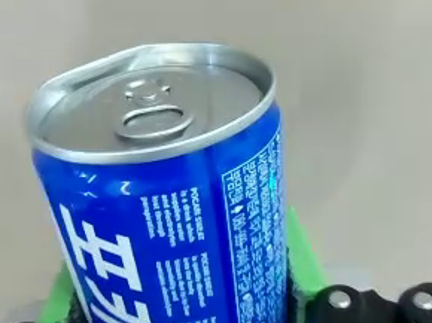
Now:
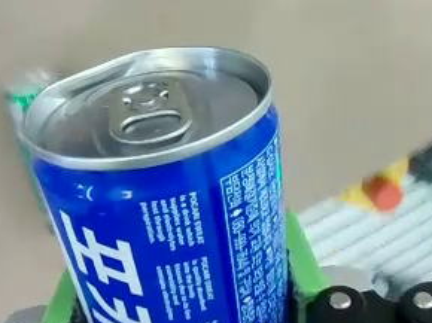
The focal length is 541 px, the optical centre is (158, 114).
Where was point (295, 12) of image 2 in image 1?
hidden
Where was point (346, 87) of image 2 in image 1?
[385, 216]
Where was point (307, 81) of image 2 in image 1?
[309, 225]
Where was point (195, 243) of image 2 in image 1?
moved
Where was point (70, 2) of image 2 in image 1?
out of view
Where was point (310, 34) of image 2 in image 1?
[306, 144]
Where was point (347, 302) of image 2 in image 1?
on the gripper
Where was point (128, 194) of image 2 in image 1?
moved
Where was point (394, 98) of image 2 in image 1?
out of view
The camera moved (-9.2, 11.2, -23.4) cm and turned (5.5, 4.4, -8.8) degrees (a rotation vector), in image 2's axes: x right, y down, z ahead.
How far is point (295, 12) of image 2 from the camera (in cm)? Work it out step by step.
Match in image 1: hidden, so can't triangulate
Estimated depth ≈ 45.1 cm
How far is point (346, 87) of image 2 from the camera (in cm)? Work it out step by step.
Match in image 1: (385, 216)
Lens distortion: too large to triangulate
Estimated depth ≈ 47.7 cm
